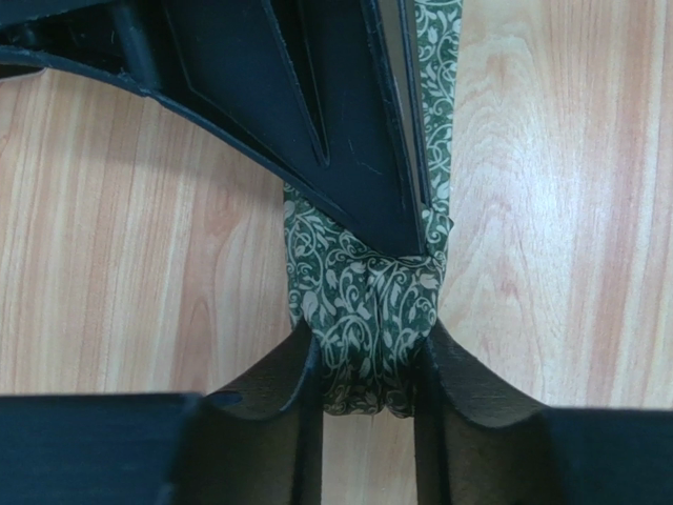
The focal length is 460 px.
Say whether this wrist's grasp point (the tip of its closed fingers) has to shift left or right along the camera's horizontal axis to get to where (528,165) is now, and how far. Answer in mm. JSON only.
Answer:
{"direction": "right", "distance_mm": 52}

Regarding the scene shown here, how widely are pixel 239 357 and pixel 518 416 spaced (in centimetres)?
11.6

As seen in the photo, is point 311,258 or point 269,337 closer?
point 311,258

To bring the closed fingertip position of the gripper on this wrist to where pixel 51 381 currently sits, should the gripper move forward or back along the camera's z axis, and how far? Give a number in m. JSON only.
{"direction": "forward", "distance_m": 0.024}

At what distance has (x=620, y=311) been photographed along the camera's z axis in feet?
0.460

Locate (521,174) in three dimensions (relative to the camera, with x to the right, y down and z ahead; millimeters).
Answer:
(63, -27, 148)

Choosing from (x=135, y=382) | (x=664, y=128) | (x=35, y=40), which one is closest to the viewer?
(x=35, y=40)

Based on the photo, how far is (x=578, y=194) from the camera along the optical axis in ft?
0.475

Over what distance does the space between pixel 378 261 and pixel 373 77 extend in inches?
1.98

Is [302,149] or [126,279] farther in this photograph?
[126,279]

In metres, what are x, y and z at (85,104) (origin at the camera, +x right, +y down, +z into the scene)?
(-0.093, -0.055, 0.177)

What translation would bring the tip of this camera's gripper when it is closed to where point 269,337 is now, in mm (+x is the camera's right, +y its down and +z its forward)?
(-36, 10, 12)

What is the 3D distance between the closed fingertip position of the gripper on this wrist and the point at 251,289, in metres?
0.045

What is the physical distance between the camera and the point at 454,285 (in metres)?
0.150

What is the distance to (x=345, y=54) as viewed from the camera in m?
0.106

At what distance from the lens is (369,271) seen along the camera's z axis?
5.14 inches

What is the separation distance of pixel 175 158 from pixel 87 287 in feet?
0.186

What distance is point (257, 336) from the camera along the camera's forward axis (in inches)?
6.35

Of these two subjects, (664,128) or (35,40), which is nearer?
(35,40)

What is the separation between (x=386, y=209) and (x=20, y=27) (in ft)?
0.325

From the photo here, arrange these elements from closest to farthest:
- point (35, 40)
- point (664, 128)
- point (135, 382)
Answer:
point (35, 40) < point (664, 128) < point (135, 382)

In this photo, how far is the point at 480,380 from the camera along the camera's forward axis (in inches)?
3.30

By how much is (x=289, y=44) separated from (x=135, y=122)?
91 mm

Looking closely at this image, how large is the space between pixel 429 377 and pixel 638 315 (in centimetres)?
9.1

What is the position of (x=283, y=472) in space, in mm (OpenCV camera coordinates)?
(-7, 30, 62)

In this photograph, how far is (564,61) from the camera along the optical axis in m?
0.148

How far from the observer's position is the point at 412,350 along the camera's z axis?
123 millimetres
